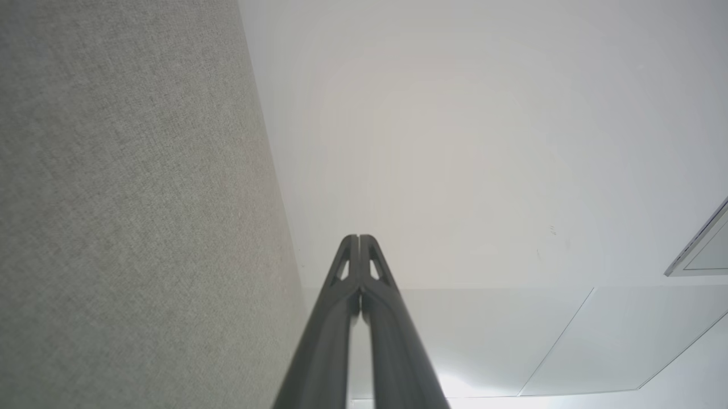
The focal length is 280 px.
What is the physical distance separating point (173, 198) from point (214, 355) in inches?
5.50

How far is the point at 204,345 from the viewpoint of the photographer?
219 millimetres

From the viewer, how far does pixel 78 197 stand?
12.8 centimetres

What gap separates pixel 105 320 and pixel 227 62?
0.785 feet

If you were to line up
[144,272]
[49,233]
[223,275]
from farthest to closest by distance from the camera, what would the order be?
[223,275] > [144,272] > [49,233]

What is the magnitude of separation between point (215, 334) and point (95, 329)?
11.1 cm

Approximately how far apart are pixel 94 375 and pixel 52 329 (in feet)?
0.122

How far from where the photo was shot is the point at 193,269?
209 mm

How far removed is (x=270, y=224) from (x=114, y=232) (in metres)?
0.230

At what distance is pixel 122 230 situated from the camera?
15.2 centimetres

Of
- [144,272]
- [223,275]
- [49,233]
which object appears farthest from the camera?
[223,275]

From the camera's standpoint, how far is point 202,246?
0.219 metres

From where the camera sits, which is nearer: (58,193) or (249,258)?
(58,193)

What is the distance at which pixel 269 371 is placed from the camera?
35.0 cm

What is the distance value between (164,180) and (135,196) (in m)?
0.024

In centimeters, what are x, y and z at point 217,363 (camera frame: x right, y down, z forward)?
(-12.4, 14.3, 23.5)

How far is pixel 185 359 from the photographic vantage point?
19.9cm

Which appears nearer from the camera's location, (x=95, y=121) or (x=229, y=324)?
(x=95, y=121)

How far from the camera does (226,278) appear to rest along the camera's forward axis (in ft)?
0.832

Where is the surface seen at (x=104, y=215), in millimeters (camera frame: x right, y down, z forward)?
(-135, 10, 142)

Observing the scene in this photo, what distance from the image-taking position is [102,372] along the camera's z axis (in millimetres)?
139

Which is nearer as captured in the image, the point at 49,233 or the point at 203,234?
the point at 49,233

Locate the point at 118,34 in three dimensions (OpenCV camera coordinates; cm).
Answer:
(-13.6, -9.0, 14.8)
